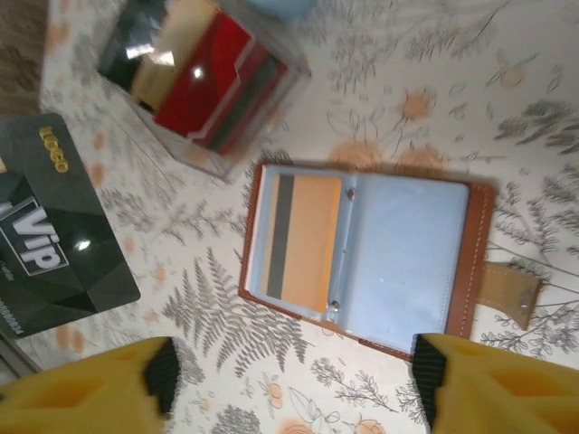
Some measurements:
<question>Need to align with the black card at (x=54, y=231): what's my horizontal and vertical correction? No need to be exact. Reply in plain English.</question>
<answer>Needs 0.09 metres left and 0.01 metres up to point at the black card at (x=54, y=231).</answer>
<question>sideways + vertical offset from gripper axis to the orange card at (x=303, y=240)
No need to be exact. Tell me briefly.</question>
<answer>Move 0.01 metres right and 0.04 metres down.</answer>
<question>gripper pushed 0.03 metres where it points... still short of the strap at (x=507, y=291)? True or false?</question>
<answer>true</answer>
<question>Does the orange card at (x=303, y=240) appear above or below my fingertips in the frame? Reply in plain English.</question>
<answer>In the frame, the orange card at (x=303, y=240) is above the fingertips.</answer>
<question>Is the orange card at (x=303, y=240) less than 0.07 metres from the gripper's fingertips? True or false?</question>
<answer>false</answer>
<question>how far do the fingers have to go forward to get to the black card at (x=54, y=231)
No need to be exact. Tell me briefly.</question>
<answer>Approximately 0.05 metres.</answer>
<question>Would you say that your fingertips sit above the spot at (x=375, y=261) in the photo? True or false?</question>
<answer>False.</answer>
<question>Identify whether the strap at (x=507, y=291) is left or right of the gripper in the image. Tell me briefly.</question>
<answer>Looks like right.</answer>
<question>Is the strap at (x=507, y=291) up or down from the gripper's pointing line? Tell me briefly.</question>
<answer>The gripper should go down.</answer>
